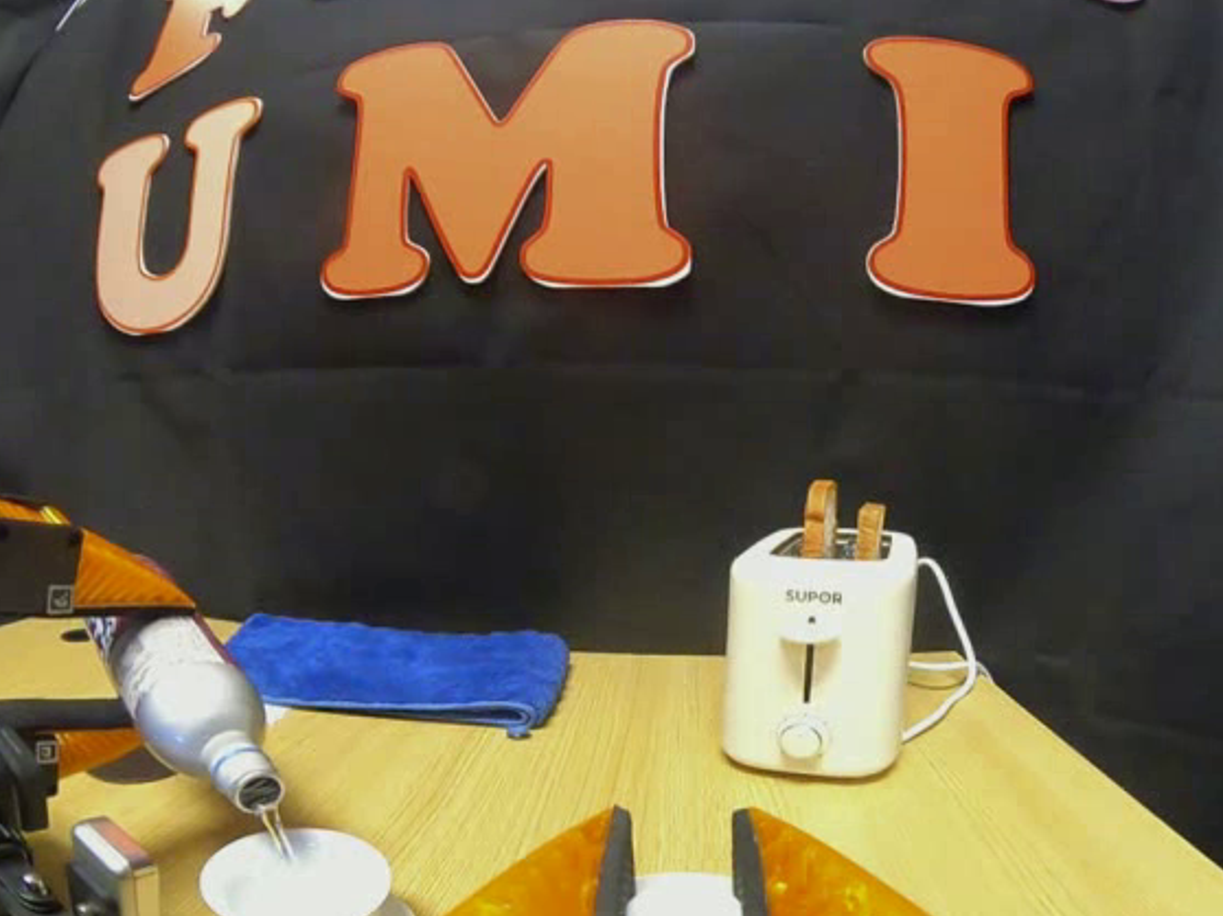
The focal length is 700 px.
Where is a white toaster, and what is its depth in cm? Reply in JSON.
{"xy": [816, 608], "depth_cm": 41.6}
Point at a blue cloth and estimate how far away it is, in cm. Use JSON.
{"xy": [485, 680], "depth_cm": 57.8}
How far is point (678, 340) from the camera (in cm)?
59.3
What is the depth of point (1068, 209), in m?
0.49
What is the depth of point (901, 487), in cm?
60.7
